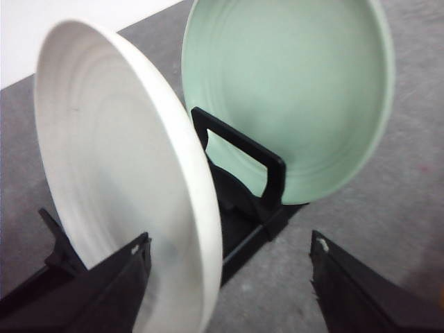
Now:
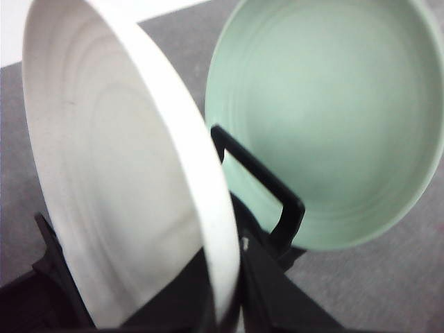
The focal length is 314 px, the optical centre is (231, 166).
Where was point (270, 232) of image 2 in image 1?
[260, 196]
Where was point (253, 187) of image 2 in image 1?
[240, 160]
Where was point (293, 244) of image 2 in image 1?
[282, 202]
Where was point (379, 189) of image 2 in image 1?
[350, 133]
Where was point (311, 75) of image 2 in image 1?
[274, 44]
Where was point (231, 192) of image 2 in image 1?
[221, 169]
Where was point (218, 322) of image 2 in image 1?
on the gripper
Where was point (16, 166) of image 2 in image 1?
[17, 180]
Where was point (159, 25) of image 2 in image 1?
[134, 32]
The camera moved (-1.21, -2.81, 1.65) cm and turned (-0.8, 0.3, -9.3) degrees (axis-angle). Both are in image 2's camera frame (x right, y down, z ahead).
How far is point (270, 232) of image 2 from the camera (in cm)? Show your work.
Same point in image 1: (260, 196)
Lens distortion: small
Corrected for the turn = (260, 196) rotated by (0.8, -0.3, 9.3) degrees = (253, 196)
Shift in y = 196 - 232 = -36 px
Pixels from centre = 196 - 166 = 30 px
Depth = (focal length * move down - pixels from centre * move ahead) / shift = (314 * (-2.81) - 30 * 1.65) / (-36) = (-882.34 - 49.5) / (-36) = -931.84 / (-36) = 25.9 cm
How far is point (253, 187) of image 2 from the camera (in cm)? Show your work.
Same point in image 1: (240, 160)
Lens distortion: small
Corrected for the turn = (240, 160) rotated by (0.8, -0.3, 9.3) degrees = (240, 157)
Shift in y = 157 - 187 = -30 px
Pixels from centre = 157 - 166 = -9 px
Depth = (focal length * move down - pixels from centre * move ahead) / shift = (314 * (-2.81) - (-9) * 1.65) / (-30) = (-882.34 - (-14.85)) / (-30) = -867.49 / (-30) = 28.9 cm
